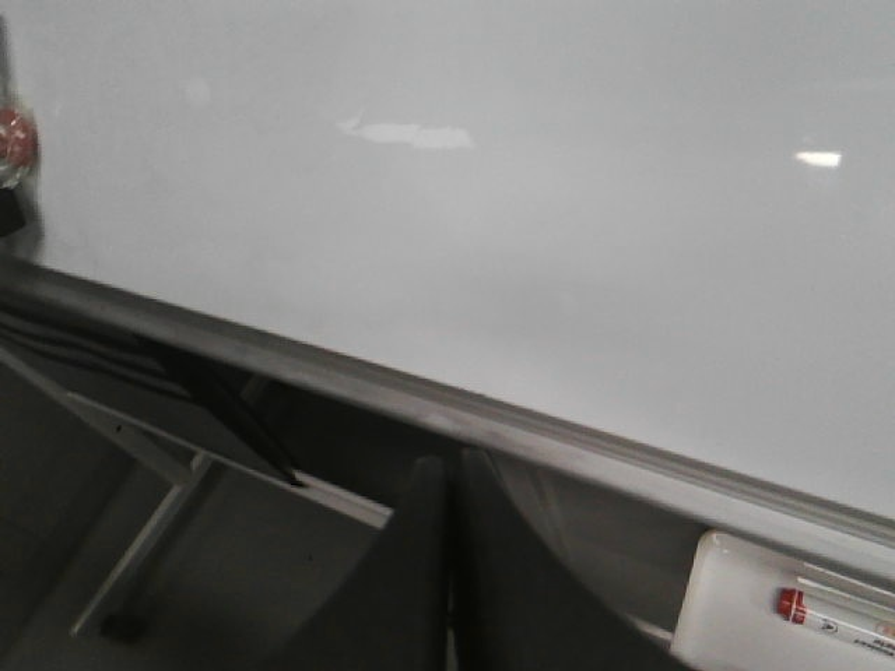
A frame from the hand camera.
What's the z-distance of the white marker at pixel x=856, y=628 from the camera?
308 millimeters

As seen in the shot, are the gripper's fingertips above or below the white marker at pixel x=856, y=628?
Above

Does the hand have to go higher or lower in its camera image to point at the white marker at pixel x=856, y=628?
Down

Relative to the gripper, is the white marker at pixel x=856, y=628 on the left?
No

